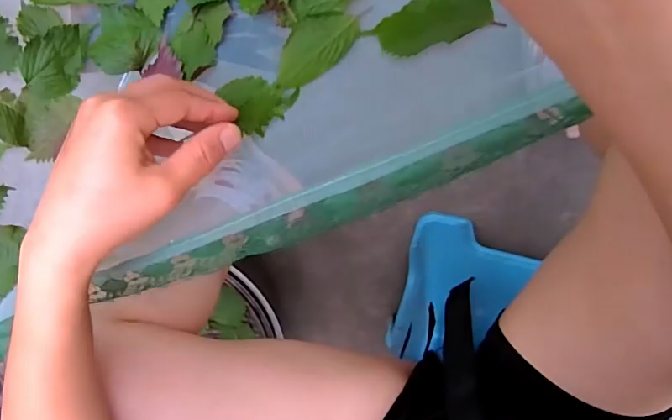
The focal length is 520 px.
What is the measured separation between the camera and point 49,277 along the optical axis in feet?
0.795

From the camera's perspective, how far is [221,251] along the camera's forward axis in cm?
29.6

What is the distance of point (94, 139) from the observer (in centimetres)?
24.2

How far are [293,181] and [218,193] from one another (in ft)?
0.173

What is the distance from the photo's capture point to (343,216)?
26.5 cm

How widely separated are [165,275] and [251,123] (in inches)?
4.42

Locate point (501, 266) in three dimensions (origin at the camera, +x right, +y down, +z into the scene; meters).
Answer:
(0.225, 0.073, 0.664)

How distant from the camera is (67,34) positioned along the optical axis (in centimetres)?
41.9

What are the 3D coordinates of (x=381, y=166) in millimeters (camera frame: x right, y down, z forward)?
(21, -20, 241)

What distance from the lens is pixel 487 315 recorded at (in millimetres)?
574

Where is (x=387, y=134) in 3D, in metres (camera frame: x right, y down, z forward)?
(0.026, -0.037, 0.250)

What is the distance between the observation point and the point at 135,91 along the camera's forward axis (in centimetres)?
26.2

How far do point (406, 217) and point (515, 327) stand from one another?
14.81 inches

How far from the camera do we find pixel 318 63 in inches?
12.32

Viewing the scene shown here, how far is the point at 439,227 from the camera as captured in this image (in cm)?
76.0
